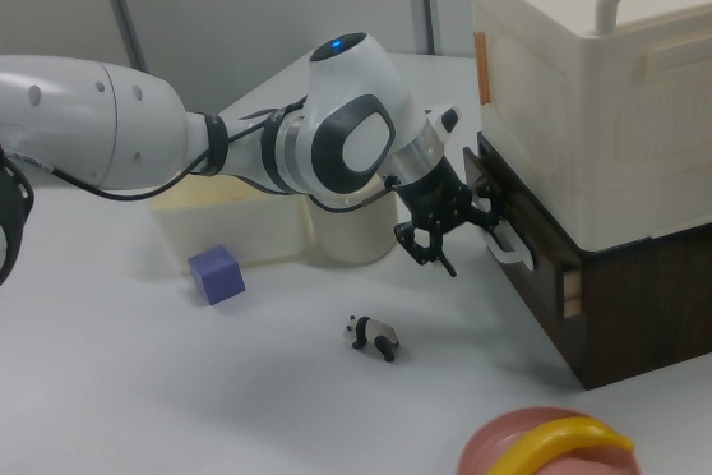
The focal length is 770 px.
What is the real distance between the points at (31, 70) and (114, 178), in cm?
10.3
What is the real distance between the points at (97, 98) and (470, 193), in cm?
48.2
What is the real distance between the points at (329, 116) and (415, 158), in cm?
13.1
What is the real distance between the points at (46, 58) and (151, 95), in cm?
8.3
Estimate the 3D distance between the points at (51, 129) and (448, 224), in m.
0.513
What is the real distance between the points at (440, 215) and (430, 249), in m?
0.061
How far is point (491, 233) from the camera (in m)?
1.002
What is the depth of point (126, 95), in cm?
62.9
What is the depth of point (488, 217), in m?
0.999
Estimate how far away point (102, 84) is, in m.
0.624
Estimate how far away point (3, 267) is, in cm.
54.6
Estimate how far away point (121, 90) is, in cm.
62.8
